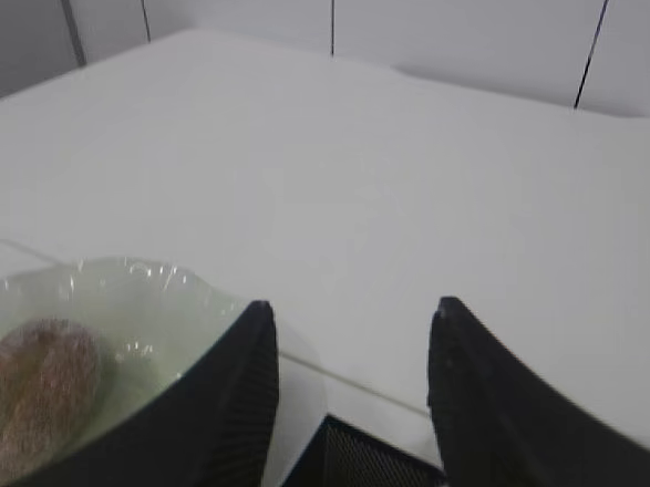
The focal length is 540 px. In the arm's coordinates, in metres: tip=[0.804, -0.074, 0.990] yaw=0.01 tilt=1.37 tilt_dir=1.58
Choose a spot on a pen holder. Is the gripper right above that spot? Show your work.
Pen holder: at (365, 459)
Where the gripper would land: below the image
Gap right in the image ~ 0.011 m
Gap up in the image ~ 0.043 m
Image right, in the arm's axes = (cos(yaw), sin(yaw)) = (cos(0.01), sin(0.01)) = (1.000, 0.010)
Image up, in the arm's axes = (-sin(yaw), cos(yaw)) = (-0.010, 1.000)
Move = gap right * image right + gap up * image up = 0.011 * (1.000, 0.010) + 0.043 * (-0.010, 1.000) = (0.011, 0.043) m
Target = tip + move = (0.804, -0.074) + (0.011, 0.043) = (0.815, -0.031) m
Distance to move = sqrt(0.011**2 + 0.043**2) = 0.044 m
Lined up (within 0.02 m)? 0.044 >= 0.02, so no
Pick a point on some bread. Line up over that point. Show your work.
Bread: at (44, 381)
Where the gripper would land: below the image
Gap right in the image ~ -0.160 m
Gap up in the image ~ 0.106 m
Image right, in the arm's axes = (cos(yaw), sin(yaw)) = (cos(0.01), sin(0.01)) = (1.000, 0.010)
Image up, in the arm's axes = (-sin(yaw), cos(yaw)) = (-0.010, 1.000)
Move = gap right * image right + gap up * image up = -0.160 * (1.000, 0.010) + 0.106 * (-0.010, 1.000) = (-0.161, 0.104) m
Target = tip + move = (0.804, -0.074) + (-0.161, 0.104) = (0.643, 0.030) m
Distance to move = sqrt((-0.161)**2 + 0.104**2) = 0.192 m
Lined up before the move (within 0.02 m)? 0.192 >= 0.02, so no
